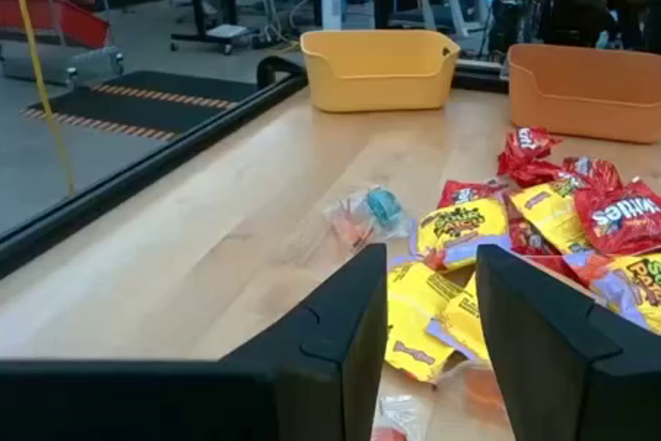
(1) Of the two ends of the x-interval covering the red sweet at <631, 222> and the candy at <419, 289>, which, right or left, is set by the red sweet?
1) left 2) right
Solution: 2
(2) If a robot mixed up left and right and fetched what it thought was the left one of the candy at <419, 289> and the red sweet in this image, which would it bring, the red sweet or the candy at <419, 289>?
1) the red sweet 2) the candy
Solution: 1
(3) Shooting from very close at one fixed distance, which of the yellow bin at <355, 82> or the red sweet would need more photos stitched together to cover all of it?
1) the yellow bin 2) the red sweet
Solution: 1
(4) Is the red sweet more likely than the yellow bin at <355, 82> to fit entirely within the robot hand?
1) no 2) yes
Solution: 2
